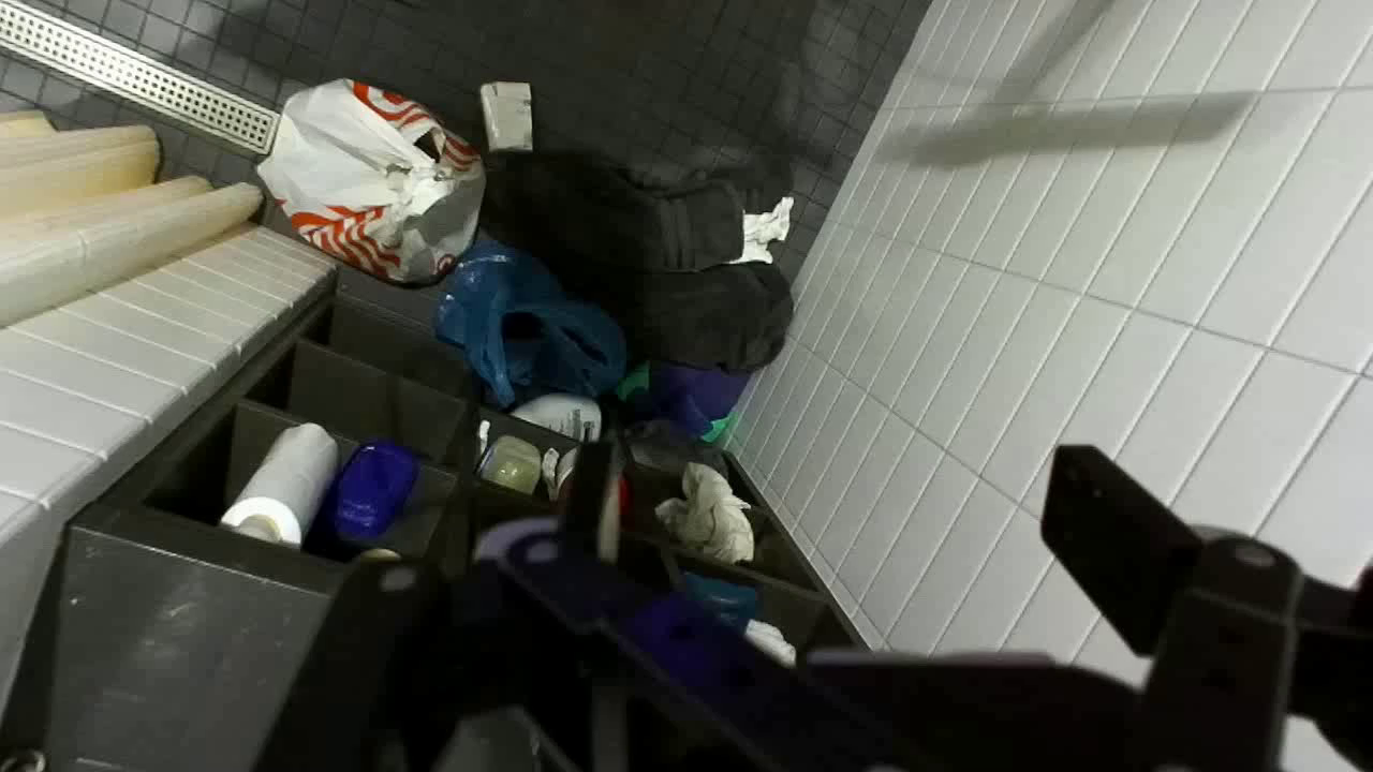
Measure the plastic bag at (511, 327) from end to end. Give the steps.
Real span ≈ 32.8 cm
Endpoints: (449, 279), (598, 395)
Span in the image = sqrt((598 - 449)^2 + (395 - 279)^2) = 189 px
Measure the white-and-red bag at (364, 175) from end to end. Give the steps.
Real span ≈ 35.1 cm
Endpoints: (275, 137), (476, 224)
Span in the image = sqrt((476 - 275)^2 + (224 - 137)^2) = 219 px
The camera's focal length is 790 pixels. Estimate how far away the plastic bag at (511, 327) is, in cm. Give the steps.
Distance from the camera = focal length * real span / span in the image = 790 * 32.8 / 189 = 137.1 cm
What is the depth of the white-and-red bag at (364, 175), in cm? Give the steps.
Distance from the camera = focal length * real span / span in the image = 790 * 35.1 / 219 = 126.6 cm
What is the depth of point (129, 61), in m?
1.28
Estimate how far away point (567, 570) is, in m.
0.11
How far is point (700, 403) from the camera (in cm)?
165.2
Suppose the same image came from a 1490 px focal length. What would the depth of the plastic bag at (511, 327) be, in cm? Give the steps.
Distance from the camera = focal length * real span / span in the image = 1490 * 32.8 / 189 = 258.6 cm
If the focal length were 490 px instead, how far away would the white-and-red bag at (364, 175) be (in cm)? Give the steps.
Distance from the camera = focal length * real span / span in the image = 490 * 35.1 / 219 = 78.5 cm
